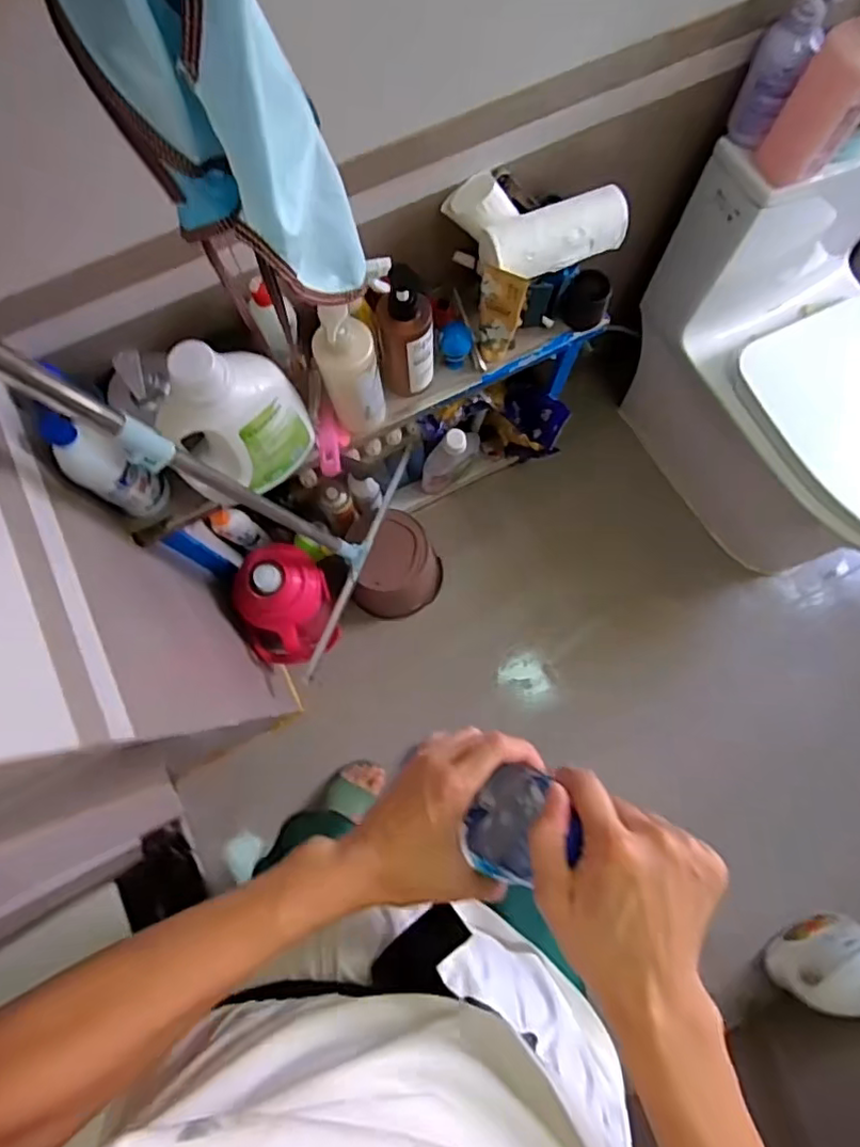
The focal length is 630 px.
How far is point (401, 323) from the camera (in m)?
0.774
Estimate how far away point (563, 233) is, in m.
0.748
